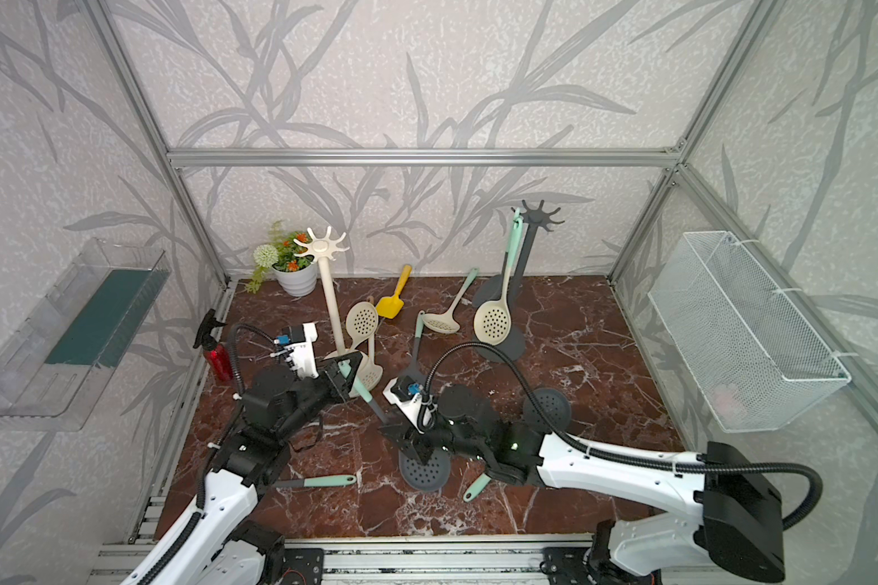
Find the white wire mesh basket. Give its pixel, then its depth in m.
(768, 372), 0.618 m
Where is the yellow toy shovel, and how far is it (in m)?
(388, 307), 1.149 m
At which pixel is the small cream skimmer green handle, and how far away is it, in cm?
(445, 322), 111.4 cm
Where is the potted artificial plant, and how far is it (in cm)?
(294, 274), 109.1 cm
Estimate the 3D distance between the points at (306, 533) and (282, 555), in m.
0.121
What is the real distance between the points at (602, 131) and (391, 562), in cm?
101.7
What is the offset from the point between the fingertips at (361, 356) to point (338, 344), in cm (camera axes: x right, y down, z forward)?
-6.8, -0.7, 18.1
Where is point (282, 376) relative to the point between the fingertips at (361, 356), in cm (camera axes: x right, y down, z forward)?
-9.2, 1.0, -17.1
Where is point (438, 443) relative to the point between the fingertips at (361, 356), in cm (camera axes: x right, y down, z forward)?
13.0, 12.5, -9.7
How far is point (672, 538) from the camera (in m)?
0.529
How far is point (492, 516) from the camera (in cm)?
81.5
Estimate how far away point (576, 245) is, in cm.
119.7
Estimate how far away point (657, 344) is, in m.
1.079
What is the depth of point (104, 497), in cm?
78.7
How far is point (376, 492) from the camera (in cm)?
84.3
